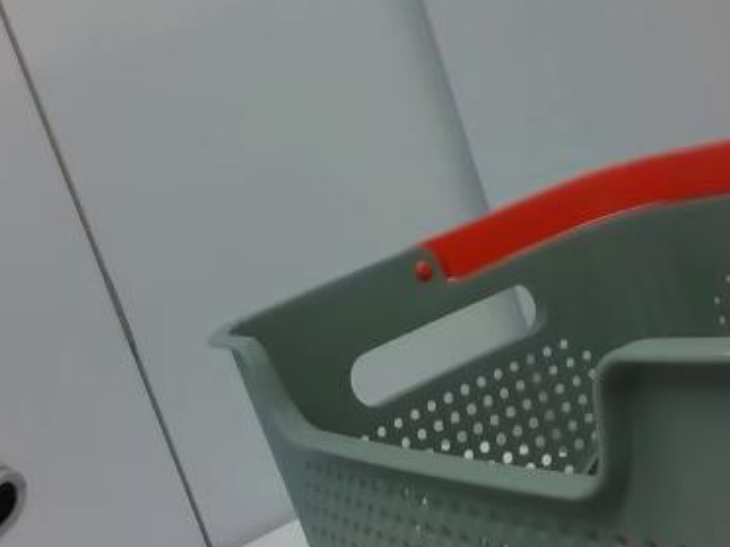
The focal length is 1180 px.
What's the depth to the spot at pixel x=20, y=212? It's roughly 0.813 m from the lens.
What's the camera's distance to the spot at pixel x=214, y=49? 0.860 m, roughly.
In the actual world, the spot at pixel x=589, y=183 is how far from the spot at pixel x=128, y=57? It's about 0.376 m.
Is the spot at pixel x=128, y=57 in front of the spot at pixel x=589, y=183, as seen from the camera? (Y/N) N
